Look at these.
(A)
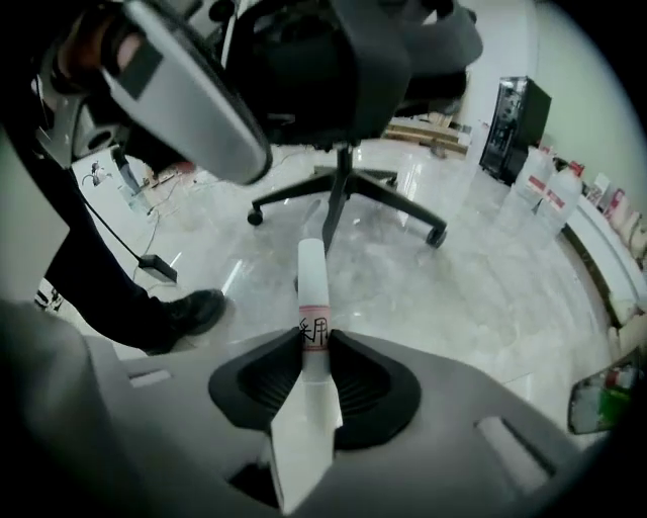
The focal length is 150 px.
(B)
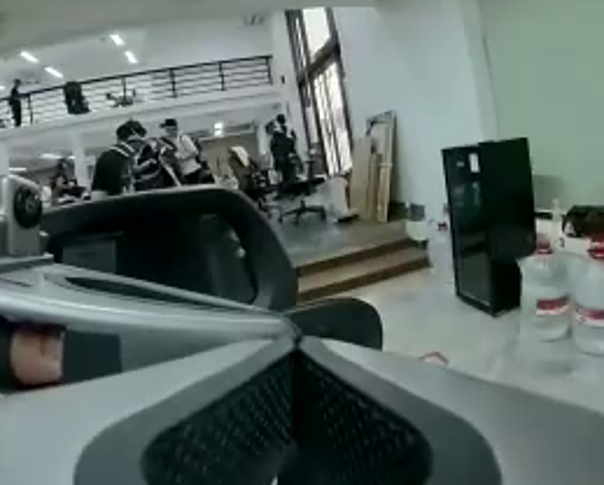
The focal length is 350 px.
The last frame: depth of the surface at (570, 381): 136.4 centimetres.
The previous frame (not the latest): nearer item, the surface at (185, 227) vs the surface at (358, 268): The surface at (358, 268).
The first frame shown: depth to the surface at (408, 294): 36.4 centimetres.
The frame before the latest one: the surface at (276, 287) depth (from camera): 40.4 centimetres.
